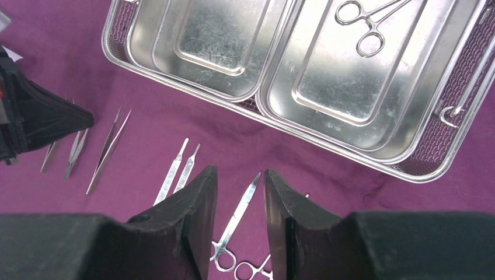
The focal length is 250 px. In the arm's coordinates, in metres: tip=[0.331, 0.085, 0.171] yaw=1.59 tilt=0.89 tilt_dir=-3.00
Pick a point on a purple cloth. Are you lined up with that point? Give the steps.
Purple cloth: at (52, 34)
Where the gripper would land if lowered vertically: (261, 159)
Gap right in the image ~ -0.286 m
Gap up in the image ~ 0.170 m
Image right, in the arm's axes = (cos(yaw), sin(yaw)) = (cos(1.59), sin(1.59)) = (-0.019, 1.000)
Image up, in the arm's axes = (-sin(yaw), cos(yaw)) = (-1.000, -0.019)
Move = gap right * image right + gap up * image up = -0.286 * (-0.019, 1.000) + 0.170 * (-1.000, -0.019) = (-0.165, -0.289) m
Goal = tip + move = (0.331, 0.085) + (-0.165, -0.289) = (0.166, -0.204) m
Length of the move = sqrt((-0.165)**2 + (-0.289)**2) = 0.333 m
Lined up (within 0.02 m)? 0.333 >= 0.02, so no
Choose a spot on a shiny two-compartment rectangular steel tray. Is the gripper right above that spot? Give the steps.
Shiny two-compartment rectangular steel tray: at (363, 74)
Where the gripper would land if lowered vertically: (261, 159)
Gap right in the image ~ 0.114 m
Gap up in the image ~ 0.094 m
Image right, in the arm's axes = (cos(yaw), sin(yaw)) = (cos(1.59), sin(1.59)) = (-0.019, 1.000)
Image up, in the arm's axes = (-sin(yaw), cos(yaw)) = (-1.000, -0.019)
Move = gap right * image right + gap up * image up = 0.114 * (-0.019, 1.000) + 0.094 * (-1.000, -0.019) = (-0.096, 0.112) m
Goal = tip + move = (0.331, 0.085) + (-0.096, 0.112) = (0.235, 0.197) m
Length of the move = sqrt((-0.096)**2 + 0.112**2) = 0.148 m
Lined up (within 0.02 m)? 0.148 >= 0.02, so no
